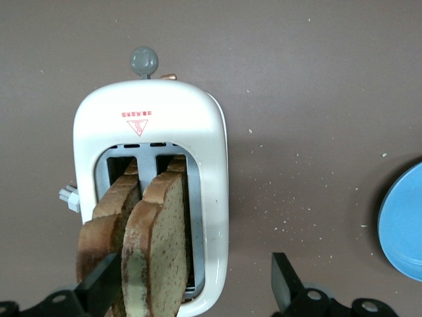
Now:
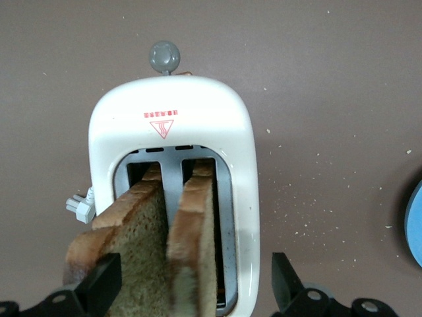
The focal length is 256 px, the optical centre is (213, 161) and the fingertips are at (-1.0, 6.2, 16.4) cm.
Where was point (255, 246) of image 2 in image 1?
[222, 236]
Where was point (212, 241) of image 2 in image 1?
[178, 230]
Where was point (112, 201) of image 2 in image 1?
[94, 191]
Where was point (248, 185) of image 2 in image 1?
[215, 180]
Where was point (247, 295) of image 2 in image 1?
[214, 281]
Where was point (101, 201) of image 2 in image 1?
[84, 191]
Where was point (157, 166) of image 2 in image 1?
[135, 161]
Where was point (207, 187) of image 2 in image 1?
[172, 181]
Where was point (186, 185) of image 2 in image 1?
[154, 179]
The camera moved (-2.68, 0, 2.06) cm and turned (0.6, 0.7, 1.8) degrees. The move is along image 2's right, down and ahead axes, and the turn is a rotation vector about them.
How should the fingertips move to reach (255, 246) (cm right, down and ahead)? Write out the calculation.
Match in image 1: (222, 236)
Lens distortion: small
Without the rotation = (222, 236) rotated by (-0.6, -0.7, -1.8) degrees = (221, 239)
Disparity in x = 221 − 255 = -34 px
Pixels from centre = 221 − 213 = 8 px
Depth = (focal length × move right − pixels from centre × move ahead) ÷ disparity = (256 × (-2.68) − 8 × 2.06) ÷ (-34) = (-686.08 − 16.48) ÷ (-34) = -702.56 ÷ (-34) = 20.7 cm
Right of the camera = (x − centre x) × depth ÷ focal length = (255 − 213) × 20.7 ÷ 256 = 3.4 cm
Down from the camera = (y − centre y) × depth ÷ focal length = (246 − 161) × 20.7 ÷ 256 = 6.9 cm
From the fingertips = (right, down, depth) − fingertips = (3.4, 6.9, 20.7) − (-1.0, 6.2, 16.4) = (4.4, 0.7, 4.3) cm
Would the fingertips close on that exact spot? no
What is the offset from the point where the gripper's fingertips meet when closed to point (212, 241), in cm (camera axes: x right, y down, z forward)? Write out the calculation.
Match in image 1: (178, 230)
Lens distortion: small
Without the rotation = (178, 230) rotated by (-0.6, -0.7, -1.8) degrees = (177, 234)
Disparity in x = 177 − 212 = -35 px
Pixels from centre = 177 − 213 = -36 px
Depth = (focal length × move right − pixels from centre × move ahead) ÷ disparity = (256 × (-2.68) − (-36) × 2.06) ÷ (-35) = (-686.08 − (-74.16)) ÷ (-35) = -611.92 ÷ (-35) = 17.5 cm
Right of the camera = (x − centre x) × depth ÷ focal length = (212 − 213) × 17.5 ÷ 256 = -0.1 cm
Down from the camera = (y − centre y) × depth ÷ focal length = (241 − 161) × 17.5 ÷ 256 = 5.5 cm
From the fingertips = (right, down, depth) − fingertips = (-0.1, 5.5, 17.5) − (-1.0, 6.2, 16.4) = (0.9, -0.7, 1.1) cm
Would the fingertips close on that exact spot? maybe
